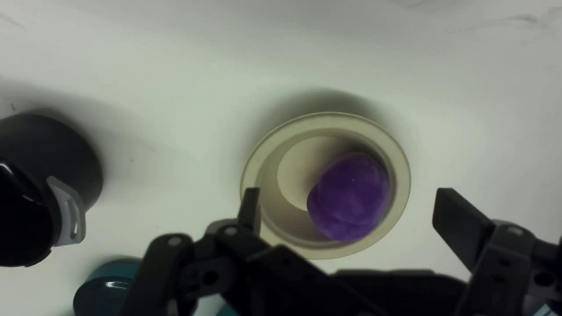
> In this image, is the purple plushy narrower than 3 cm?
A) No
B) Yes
A
